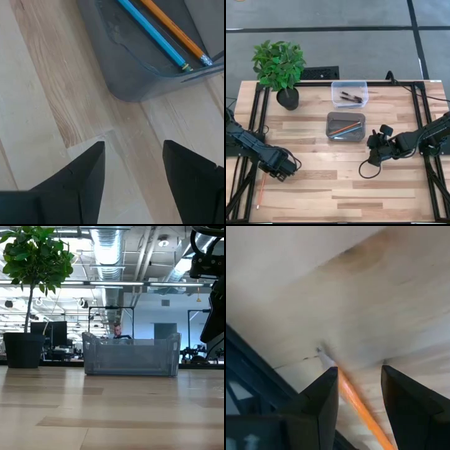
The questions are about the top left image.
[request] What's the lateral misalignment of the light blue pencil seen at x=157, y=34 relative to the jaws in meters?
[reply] Right: 0.033 m
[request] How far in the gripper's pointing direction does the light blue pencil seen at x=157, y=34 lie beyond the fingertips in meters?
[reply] Approximately 0.130 m
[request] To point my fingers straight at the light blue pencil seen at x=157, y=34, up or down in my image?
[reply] Up
